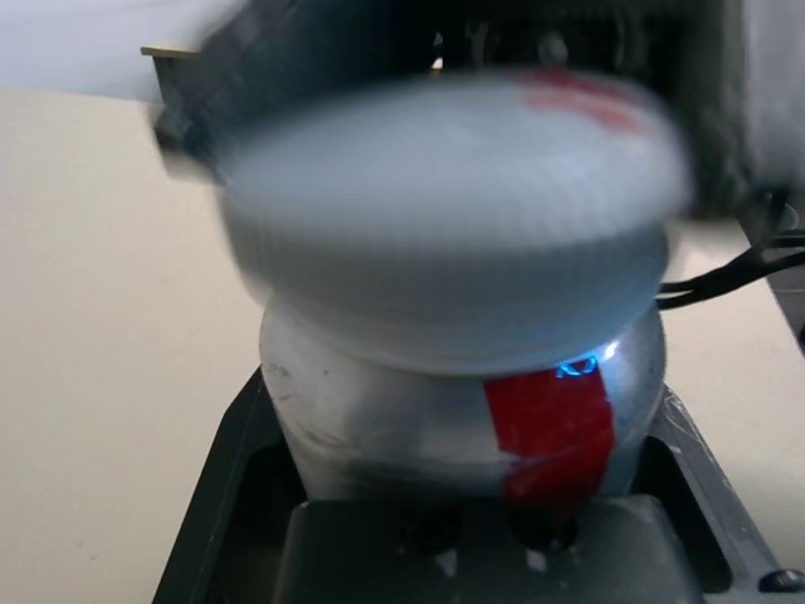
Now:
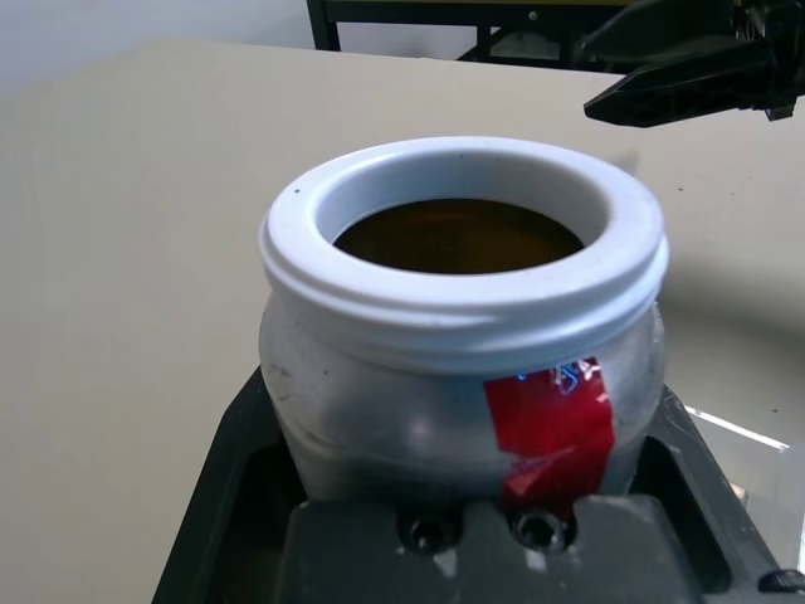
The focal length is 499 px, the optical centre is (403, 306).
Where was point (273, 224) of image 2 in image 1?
moved
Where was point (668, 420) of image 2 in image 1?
on the gripper
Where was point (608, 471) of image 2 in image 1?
on the gripper
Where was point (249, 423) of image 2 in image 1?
on the gripper
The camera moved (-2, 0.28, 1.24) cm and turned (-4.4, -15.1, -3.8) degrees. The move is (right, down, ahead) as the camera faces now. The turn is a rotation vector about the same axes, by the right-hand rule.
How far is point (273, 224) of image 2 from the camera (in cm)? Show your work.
Match in image 1: it moved, so can't triangulate
Depth ≈ 7.4 cm
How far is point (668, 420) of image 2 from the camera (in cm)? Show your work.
Match in image 1: it moves with the camera, so can't triangulate
Depth ≈ 8.0 cm
